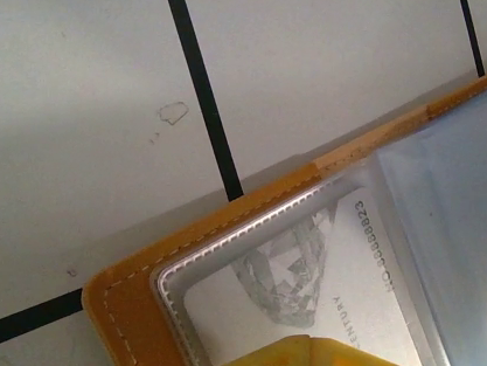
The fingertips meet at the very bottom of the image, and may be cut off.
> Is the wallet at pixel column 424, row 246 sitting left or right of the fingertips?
right
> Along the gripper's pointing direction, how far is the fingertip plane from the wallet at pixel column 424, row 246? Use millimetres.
37mm
